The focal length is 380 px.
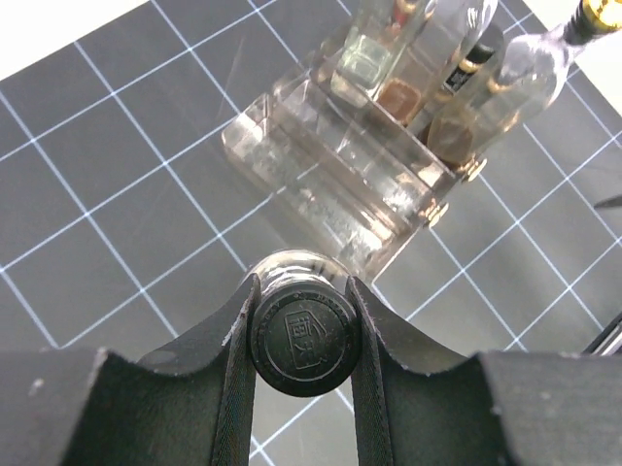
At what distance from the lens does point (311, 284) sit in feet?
0.364

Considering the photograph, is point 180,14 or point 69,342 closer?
point 69,342

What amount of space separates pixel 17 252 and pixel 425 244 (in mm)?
469

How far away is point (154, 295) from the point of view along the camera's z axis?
425 mm

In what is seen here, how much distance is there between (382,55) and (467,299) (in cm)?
30.4

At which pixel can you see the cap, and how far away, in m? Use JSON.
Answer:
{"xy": [301, 337], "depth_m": 0.108}

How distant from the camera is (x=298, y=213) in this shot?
1.516 feet

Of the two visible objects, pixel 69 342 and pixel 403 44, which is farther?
pixel 69 342

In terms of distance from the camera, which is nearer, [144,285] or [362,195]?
[144,285]

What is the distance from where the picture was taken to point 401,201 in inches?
18.90

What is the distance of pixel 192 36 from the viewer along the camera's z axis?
481 mm

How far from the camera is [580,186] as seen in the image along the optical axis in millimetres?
522

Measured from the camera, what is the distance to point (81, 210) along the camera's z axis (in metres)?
0.429

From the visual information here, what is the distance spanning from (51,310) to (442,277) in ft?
1.475

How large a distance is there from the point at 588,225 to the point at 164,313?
557 millimetres

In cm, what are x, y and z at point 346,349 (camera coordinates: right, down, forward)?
(1.0, 3.3, 10.9)

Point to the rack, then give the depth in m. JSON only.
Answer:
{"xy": [326, 180], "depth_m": 0.473}

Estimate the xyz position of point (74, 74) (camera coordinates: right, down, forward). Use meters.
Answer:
(-0.285, -0.193, 0.453)

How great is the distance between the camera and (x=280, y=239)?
1.491 feet
